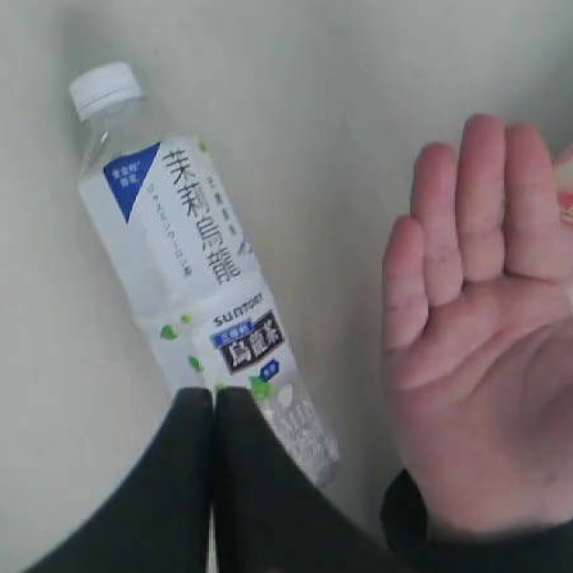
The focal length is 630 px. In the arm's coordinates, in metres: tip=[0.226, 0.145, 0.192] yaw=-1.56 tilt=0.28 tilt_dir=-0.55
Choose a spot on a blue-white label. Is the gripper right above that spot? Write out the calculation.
Blue-white label: pixel (194, 264)
Where the gripper would land: (153, 294)
Error right in the picture: about 0.017 m
Error up in the picture: about 0.013 m
Picture right, in the arm's axes = (cos(yaw), sin(yaw)) = (cos(-1.56), sin(-1.56)) = (0.011, -1.000)
Picture up, in the arm's axes = (-sin(yaw), cos(yaw)) = (1.000, 0.011)
Move = error right * picture right + error up * picture up = 0.017 * (0.011, -1.000) + 0.013 * (1.000, 0.011) = (0.013, -0.017) m
Target = tip + move = (0.226, 0.145) + (0.013, -0.017) = (0.239, 0.128) m
Length of the move = sqrt(0.013^2 + (-0.017)^2) = 0.021 m
Lined up (within 0.02 m)? 0.021 >= 0.02, so no
